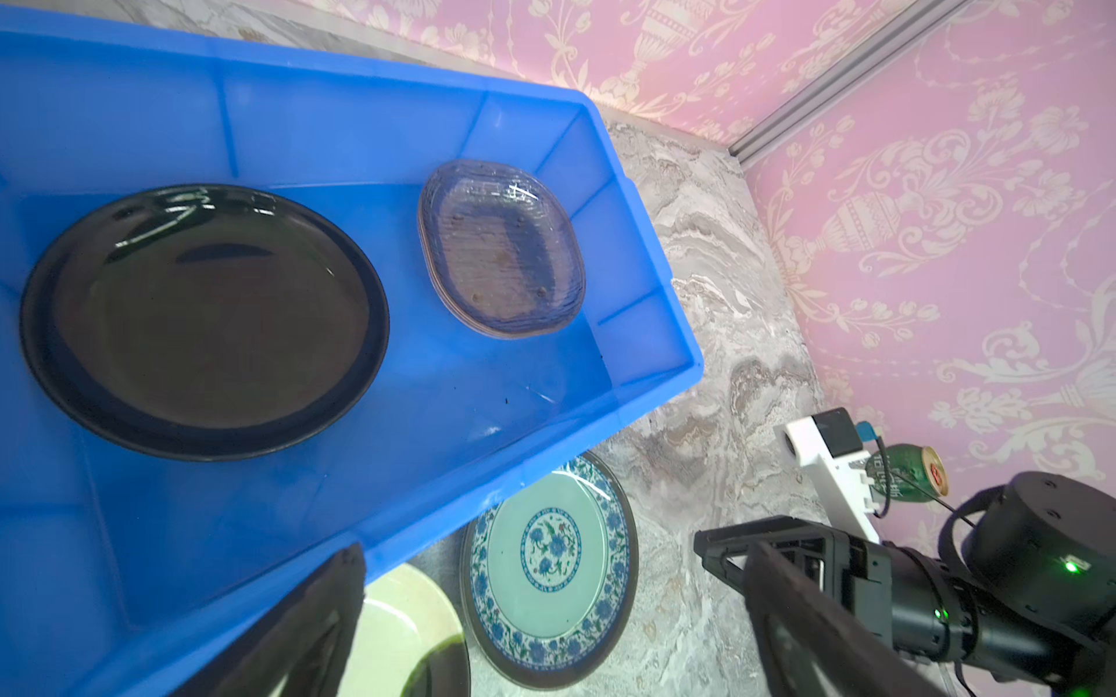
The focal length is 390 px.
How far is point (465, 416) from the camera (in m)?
0.291
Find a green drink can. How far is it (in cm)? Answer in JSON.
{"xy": [912, 460], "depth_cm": 45.3}
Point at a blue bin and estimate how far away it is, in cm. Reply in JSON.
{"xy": [149, 550], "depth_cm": 18.9}
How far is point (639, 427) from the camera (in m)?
0.387
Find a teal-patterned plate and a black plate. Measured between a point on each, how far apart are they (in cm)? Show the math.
Teal-patterned plate: at (552, 550), depth ~ 30.0 cm
Black plate: at (203, 318), depth ~ 21.0 cm
Offset across the image ~ 24.8 cm
Depth offset = 30.0 - 21.0 = 9.0 cm
Straight-line distance = sqrt(offset across the image**2 + depth offset**2) = sqrt(24.8**2 + 9.0**2) = 26.4 cm
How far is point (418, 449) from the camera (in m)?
0.267
